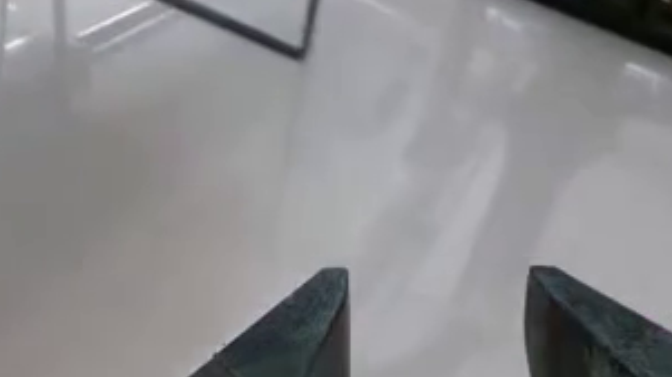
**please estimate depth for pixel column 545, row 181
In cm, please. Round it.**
Roughly 43 centimeters

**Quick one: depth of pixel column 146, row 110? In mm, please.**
Roughly 406 millimeters

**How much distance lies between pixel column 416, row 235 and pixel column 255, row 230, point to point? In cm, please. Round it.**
Roughly 8 centimeters

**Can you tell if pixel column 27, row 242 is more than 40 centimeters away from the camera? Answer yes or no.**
No

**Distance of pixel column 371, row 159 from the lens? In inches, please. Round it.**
Roughly 16 inches

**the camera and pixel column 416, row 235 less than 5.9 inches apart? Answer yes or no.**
No

